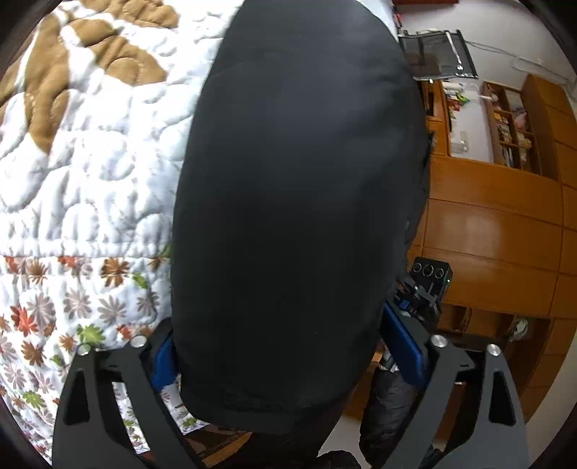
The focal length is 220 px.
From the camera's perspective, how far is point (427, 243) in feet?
5.036

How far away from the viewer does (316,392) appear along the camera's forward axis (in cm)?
8.0

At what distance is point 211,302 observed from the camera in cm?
6.9

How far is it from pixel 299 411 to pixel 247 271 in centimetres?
7.4

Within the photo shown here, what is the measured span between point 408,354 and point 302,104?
0.101 meters

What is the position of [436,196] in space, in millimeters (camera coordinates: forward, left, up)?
(1458, -1151, 327)

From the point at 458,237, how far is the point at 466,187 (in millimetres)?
403

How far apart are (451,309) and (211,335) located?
2263 mm

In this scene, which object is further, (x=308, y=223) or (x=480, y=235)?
(x=480, y=235)

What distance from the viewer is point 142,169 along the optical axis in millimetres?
75

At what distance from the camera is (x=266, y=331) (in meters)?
0.071

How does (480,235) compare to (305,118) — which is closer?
(305,118)

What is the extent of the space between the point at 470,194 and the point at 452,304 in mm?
921

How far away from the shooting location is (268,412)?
79mm

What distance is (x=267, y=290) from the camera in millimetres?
68

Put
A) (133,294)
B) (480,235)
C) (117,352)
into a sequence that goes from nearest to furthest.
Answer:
(117,352)
(133,294)
(480,235)

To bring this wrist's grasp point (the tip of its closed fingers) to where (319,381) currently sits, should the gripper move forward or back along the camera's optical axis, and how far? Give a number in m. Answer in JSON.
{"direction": "back", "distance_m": 0.051}

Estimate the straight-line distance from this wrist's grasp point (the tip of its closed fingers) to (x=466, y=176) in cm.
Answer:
186.9

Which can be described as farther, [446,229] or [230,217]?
[446,229]

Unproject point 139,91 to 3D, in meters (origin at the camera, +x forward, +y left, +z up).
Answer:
(0.063, 0.065, 0.063)

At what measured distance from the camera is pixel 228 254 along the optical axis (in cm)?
6.7

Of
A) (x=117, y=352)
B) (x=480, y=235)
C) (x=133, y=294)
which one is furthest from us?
(x=480, y=235)

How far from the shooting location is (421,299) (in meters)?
0.298

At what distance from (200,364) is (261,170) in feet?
0.255

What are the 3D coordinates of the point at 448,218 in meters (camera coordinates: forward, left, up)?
(1.420, -1.247, 0.153)

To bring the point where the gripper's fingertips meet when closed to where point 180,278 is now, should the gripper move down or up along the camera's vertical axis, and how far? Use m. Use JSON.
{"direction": "up", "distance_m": 0.020}

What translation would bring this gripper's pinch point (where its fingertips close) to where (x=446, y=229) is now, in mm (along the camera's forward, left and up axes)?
(1307, -1238, 103)
